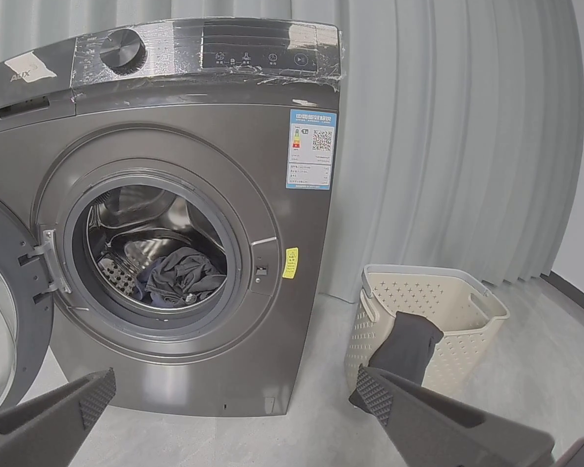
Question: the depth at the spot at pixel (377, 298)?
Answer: approx. 23 in

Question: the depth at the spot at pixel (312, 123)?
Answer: approx. 14 in

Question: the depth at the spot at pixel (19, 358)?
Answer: approx. 10 in

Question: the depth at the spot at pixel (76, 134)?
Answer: approx. 11 in

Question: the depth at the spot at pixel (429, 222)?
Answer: approx. 44 in

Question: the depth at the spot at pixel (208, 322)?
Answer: approx. 17 in

